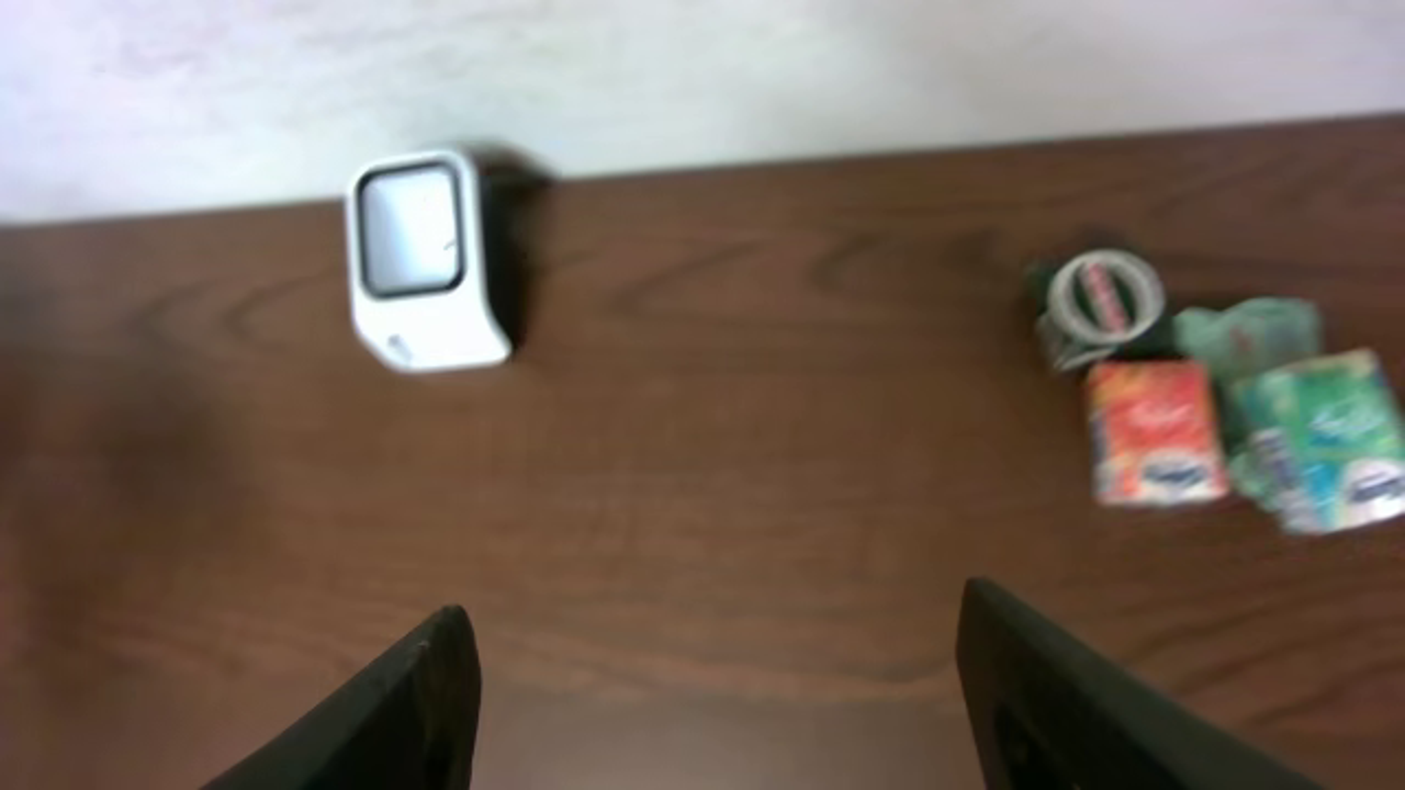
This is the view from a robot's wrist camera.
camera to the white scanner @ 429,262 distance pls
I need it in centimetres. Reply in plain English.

Measured from the camera, the white scanner @ 429,262 is 43.8cm away.

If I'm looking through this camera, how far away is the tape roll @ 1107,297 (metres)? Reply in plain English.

From the viewpoint of this photo, the tape roll @ 1107,297 is 0.400m away.

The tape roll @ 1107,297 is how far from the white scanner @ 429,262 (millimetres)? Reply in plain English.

The estimated distance from the tape roll @ 1107,297 to the white scanner @ 429,262 is 400mm.

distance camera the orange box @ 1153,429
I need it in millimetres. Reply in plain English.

Seen from the camera, the orange box @ 1153,429 lies at a depth of 370mm.

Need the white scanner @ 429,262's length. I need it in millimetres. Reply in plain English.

The overall length of the white scanner @ 429,262 works out to 137mm.

